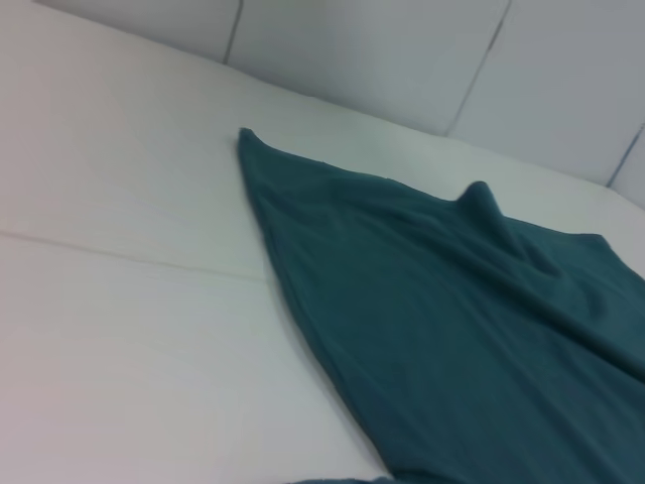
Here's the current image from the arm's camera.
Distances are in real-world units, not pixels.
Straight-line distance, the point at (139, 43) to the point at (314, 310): 59.2 cm.
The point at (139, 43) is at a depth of 82.9 cm.
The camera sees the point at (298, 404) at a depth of 30.3 cm.
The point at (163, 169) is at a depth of 49.6 cm.
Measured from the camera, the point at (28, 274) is 31.8 cm away.
